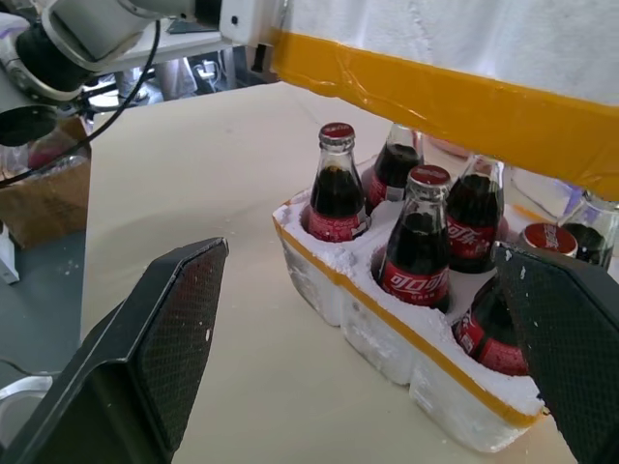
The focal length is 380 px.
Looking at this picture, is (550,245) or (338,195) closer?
(550,245)

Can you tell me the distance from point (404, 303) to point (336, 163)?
12.1 centimetres

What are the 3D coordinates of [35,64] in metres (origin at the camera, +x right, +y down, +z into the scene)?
(-0.227, -0.140, 0.316)

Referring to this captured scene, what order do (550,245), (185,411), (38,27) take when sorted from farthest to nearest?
(38,27) > (550,245) > (185,411)

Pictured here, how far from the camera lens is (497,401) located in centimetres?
22.1

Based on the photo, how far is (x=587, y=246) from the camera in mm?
260

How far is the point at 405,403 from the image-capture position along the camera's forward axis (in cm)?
31.8

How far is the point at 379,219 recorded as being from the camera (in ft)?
1.163

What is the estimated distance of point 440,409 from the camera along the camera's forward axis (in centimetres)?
27.6

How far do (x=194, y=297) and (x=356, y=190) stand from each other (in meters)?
0.263

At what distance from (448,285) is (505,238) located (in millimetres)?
76

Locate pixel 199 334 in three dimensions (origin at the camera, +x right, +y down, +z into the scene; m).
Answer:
(-0.022, 0.022, 0.080)

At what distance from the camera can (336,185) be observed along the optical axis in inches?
12.45

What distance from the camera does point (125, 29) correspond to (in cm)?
30.5

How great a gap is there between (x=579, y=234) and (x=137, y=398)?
0.960ft

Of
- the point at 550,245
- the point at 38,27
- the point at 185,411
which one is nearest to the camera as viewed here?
the point at 185,411

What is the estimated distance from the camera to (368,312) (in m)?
0.287

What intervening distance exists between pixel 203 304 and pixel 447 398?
9.32 inches

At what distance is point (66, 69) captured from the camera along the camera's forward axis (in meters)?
0.321

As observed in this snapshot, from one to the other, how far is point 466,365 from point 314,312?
180mm

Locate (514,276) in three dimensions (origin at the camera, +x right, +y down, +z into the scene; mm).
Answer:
(50, 11, 91)

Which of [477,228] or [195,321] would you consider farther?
[477,228]
